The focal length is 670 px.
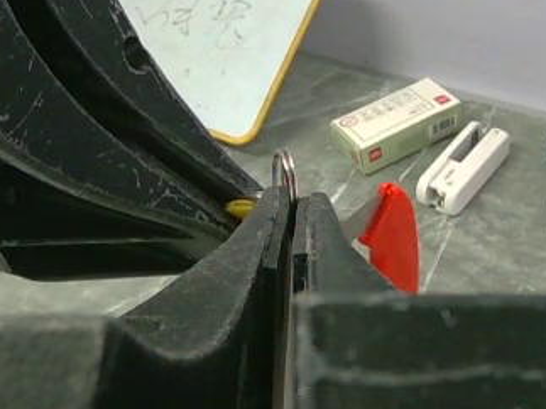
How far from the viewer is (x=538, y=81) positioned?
64.3 centimetres

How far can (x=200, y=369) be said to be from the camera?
0.154ft

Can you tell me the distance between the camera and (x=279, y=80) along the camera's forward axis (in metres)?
0.634

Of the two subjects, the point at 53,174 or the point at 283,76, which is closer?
the point at 53,174

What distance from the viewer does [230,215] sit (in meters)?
0.182

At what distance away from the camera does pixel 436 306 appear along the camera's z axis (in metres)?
0.035

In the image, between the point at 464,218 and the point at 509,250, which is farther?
the point at 464,218

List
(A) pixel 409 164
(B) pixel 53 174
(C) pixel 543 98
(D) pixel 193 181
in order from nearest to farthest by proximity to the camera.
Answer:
(B) pixel 53 174
(D) pixel 193 181
(A) pixel 409 164
(C) pixel 543 98

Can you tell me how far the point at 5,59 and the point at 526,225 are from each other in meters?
0.478

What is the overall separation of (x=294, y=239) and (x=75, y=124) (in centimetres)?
6.0

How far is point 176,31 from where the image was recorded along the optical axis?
715 mm

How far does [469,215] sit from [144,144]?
1.413ft

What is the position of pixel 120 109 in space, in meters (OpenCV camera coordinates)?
(-0.035, -0.022, 0.157)

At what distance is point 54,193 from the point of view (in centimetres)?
17.4

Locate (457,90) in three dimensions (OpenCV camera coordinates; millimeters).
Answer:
(199, -123, 699)

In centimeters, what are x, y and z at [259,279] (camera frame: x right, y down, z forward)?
(-0.2, 1.0, 9.6)

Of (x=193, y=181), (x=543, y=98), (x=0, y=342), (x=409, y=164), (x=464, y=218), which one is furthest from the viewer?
(x=543, y=98)

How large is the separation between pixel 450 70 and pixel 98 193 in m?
0.614

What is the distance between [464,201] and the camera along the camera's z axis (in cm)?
54.8

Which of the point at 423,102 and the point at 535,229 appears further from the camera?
the point at 423,102

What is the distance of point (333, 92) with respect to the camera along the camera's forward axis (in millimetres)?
718

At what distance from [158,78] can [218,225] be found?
0.041 m

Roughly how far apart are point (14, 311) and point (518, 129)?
0.471m
